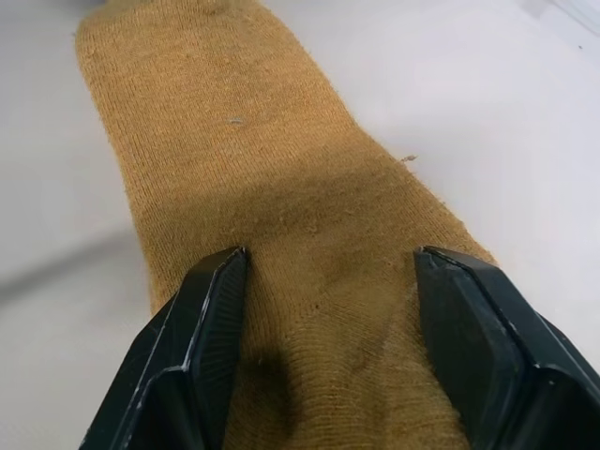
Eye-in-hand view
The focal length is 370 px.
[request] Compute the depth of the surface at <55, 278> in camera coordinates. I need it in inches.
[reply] Roughly 4.0 in.
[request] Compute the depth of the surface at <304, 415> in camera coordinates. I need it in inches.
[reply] Roughly 3.1 in.
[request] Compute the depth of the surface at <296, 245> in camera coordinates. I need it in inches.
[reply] Roughly 4.0 in.
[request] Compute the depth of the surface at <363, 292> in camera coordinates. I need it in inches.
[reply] Roughly 3.8 in.
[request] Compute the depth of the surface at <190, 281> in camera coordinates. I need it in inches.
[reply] Roughly 3.0 in.
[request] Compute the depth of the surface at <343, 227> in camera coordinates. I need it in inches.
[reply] Roughly 4.1 in.
